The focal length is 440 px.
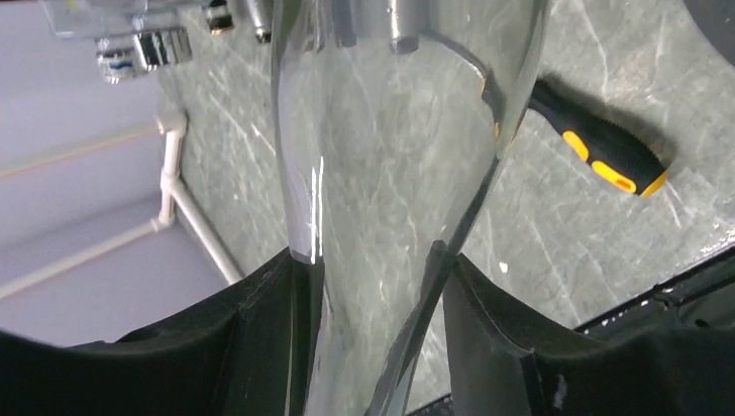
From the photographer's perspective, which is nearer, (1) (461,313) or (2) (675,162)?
(1) (461,313)

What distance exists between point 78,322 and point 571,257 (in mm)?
933

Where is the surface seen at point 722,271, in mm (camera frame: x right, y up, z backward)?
(215, -38, -252)

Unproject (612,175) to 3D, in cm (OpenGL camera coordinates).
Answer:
(14.7, 2.0, -25.3)

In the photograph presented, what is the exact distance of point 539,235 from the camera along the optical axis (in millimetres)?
343

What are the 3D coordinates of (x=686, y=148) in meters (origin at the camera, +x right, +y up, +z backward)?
(0.187, 0.035, -0.244)

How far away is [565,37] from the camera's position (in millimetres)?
267

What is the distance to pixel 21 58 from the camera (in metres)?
0.637

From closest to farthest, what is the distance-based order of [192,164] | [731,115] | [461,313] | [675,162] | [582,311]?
1. [461,313]
2. [731,115]
3. [675,162]
4. [582,311]
5. [192,164]

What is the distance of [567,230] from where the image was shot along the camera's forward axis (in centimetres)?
32.2

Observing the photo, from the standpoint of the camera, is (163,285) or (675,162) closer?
(675,162)

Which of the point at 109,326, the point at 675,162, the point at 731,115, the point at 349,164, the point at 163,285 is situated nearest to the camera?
the point at 349,164

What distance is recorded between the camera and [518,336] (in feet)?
0.232

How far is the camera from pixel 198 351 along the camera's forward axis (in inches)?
2.53

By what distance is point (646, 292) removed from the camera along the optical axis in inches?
11.67

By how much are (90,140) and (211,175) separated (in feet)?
0.611

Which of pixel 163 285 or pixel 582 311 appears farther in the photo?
pixel 163 285

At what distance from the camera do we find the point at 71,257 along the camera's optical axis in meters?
0.940

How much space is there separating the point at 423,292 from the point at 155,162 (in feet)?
3.301

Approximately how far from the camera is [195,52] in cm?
64.6

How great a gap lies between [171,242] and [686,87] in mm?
1036

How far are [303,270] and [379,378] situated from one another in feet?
0.127

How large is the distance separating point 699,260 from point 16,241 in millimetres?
1141
